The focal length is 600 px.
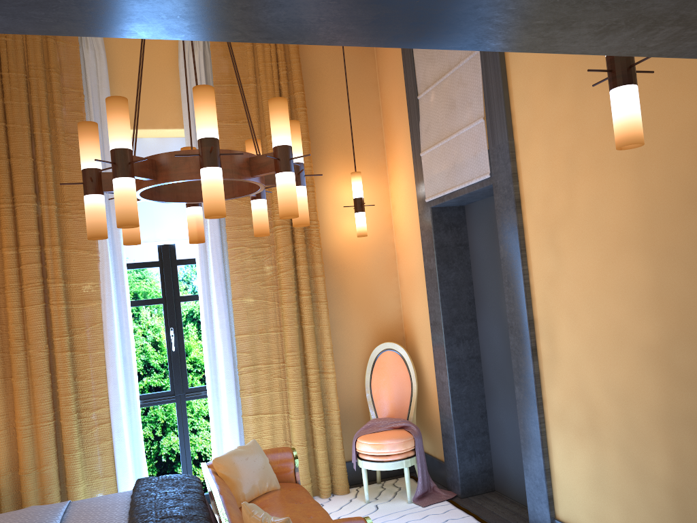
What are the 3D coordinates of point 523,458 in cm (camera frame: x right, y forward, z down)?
(105, 363, 111)

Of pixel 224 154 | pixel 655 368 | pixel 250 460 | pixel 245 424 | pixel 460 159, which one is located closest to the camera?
pixel 224 154

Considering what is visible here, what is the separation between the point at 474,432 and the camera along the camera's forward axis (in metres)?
4.50

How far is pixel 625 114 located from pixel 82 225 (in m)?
3.67

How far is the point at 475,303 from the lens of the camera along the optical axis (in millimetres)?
4563

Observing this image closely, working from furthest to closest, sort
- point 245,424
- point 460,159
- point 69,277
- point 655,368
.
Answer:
point 245,424
point 69,277
point 460,159
point 655,368

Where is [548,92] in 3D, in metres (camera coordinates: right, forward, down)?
(1.05, 3.18, -0.96)

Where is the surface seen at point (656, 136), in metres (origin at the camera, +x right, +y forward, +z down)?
(1.30, 2.55, -0.58)

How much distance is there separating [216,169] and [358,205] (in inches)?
102

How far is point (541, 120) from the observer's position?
3.25 m

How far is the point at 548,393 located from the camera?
134 inches

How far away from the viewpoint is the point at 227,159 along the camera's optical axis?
2.66m

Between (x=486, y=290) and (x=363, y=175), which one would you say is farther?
(x=363, y=175)

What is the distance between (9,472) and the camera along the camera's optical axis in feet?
13.4

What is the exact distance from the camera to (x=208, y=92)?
243 centimetres

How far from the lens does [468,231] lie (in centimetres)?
456

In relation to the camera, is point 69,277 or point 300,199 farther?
point 69,277

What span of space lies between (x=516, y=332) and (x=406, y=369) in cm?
151

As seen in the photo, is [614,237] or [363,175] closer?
[614,237]

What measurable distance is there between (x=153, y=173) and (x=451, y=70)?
228 centimetres

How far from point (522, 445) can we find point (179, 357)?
2.73 meters

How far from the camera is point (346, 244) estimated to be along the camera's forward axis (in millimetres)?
5123

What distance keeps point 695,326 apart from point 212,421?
3381mm
